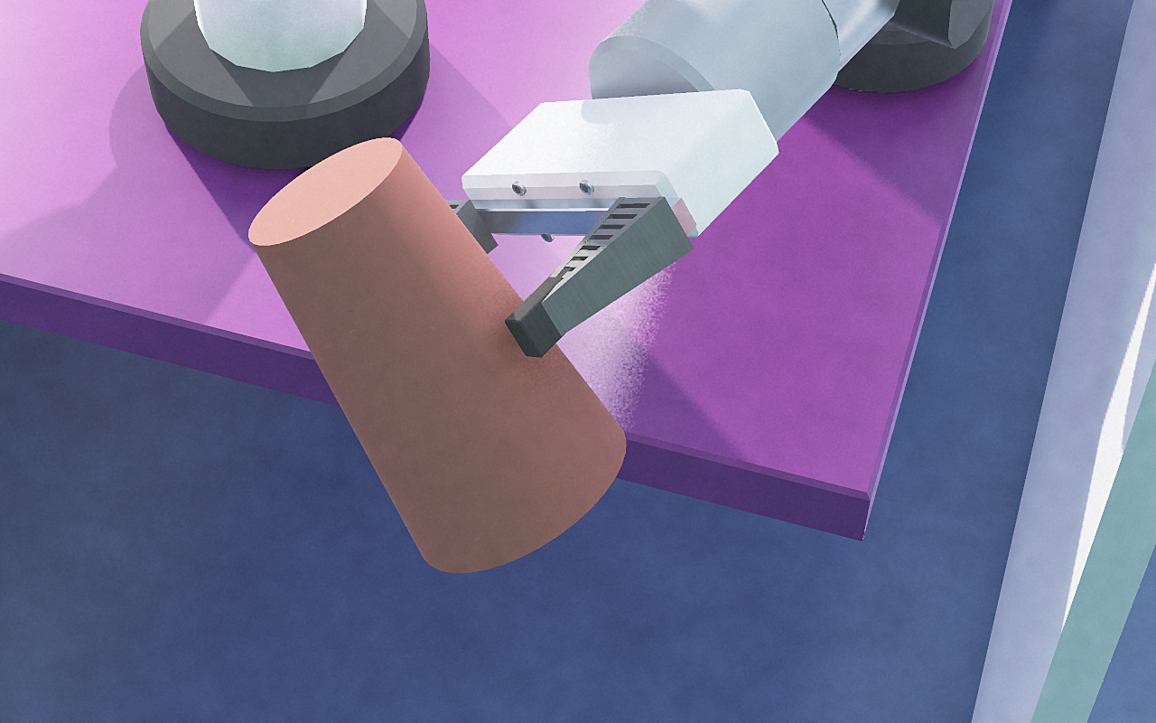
Is the cup at (433, 361) in front of the spot at (199, 634), as seen from the camera? Yes.
How far is the spot at (269, 129) located from the cup at (433, 361)? Measure in cm. Leave out the unit. 28.3
What's the depth of the spot at (269, 129) in this frame? Measure in cm. Leave out the unit. 84.2
Where along the depth axis is the spot at (871, 49), counting from the camera? Measure in cm. Leave out the unit. 87.1
From where the camera sits, does the spot at (458, 391) lie nearer than the spot at (86, 238)? Yes.
Guess how far the spot at (881, 175) is from the lens. Measure in cm. Leave out the unit. 86.4
What's the distance from my viewpoint to the spot at (557, 514)? Measure in cm. Leave out the unit. 61.0
What is the direct line distance between the spot at (871, 49) and the spot at (86, 238)? Measure in cm. Leave out the unit. 33.0
